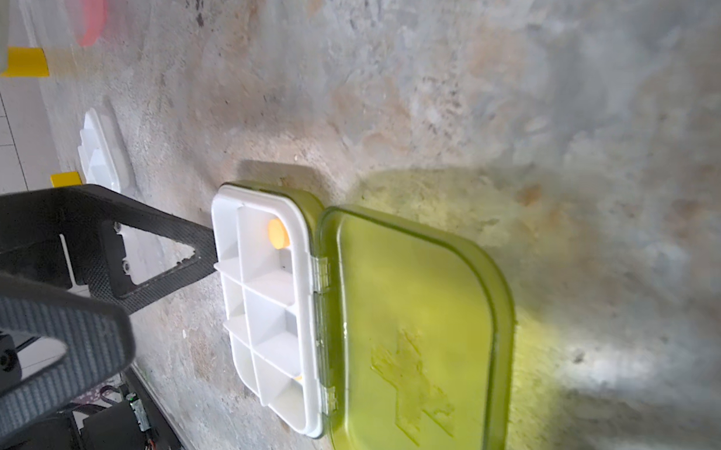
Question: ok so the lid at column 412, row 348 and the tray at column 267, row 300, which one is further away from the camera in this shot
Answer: tray

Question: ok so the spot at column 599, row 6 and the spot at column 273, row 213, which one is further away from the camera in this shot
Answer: spot at column 273, row 213

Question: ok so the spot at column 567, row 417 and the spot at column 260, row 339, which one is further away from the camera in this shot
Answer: spot at column 260, row 339

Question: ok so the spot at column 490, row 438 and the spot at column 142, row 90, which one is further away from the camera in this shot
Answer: spot at column 142, row 90

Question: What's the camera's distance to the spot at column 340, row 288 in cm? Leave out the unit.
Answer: 14.2

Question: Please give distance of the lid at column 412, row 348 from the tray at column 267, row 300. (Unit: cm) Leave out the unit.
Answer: 6.9

